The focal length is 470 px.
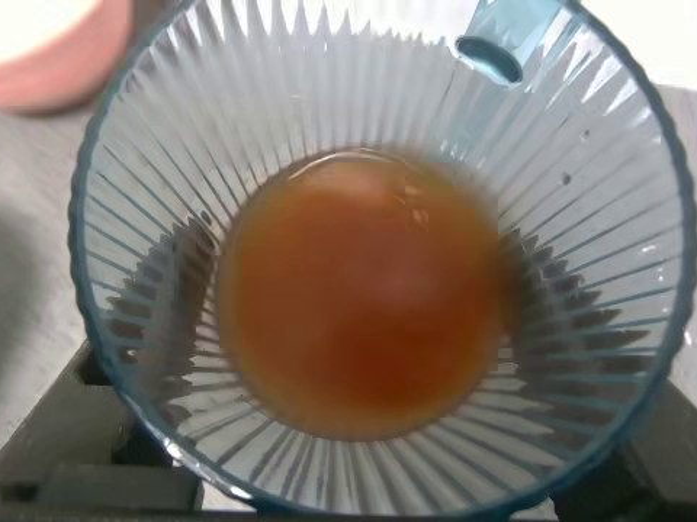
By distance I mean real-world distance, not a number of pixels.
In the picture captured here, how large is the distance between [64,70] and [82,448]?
254mm

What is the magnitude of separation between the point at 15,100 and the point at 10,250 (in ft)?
0.28

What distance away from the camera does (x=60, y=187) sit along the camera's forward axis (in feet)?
0.89

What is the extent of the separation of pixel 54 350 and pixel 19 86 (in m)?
0.14

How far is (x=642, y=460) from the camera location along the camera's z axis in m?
0.07

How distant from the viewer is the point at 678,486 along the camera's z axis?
69 mm

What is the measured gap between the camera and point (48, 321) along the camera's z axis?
0.792 feet

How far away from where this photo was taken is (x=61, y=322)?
0.24 meters

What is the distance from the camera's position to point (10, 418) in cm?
22.2

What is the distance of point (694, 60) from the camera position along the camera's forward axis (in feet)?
1.01

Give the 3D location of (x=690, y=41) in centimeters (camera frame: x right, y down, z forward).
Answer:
(20.3, -13.1, 29.8)

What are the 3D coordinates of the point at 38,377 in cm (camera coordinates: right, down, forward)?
(-16.1, 6.1, 23.0)

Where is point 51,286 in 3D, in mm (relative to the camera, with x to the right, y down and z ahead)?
(-166, 14, 249)

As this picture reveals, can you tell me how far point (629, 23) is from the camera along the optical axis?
296 mm

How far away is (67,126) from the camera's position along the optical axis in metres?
0.29
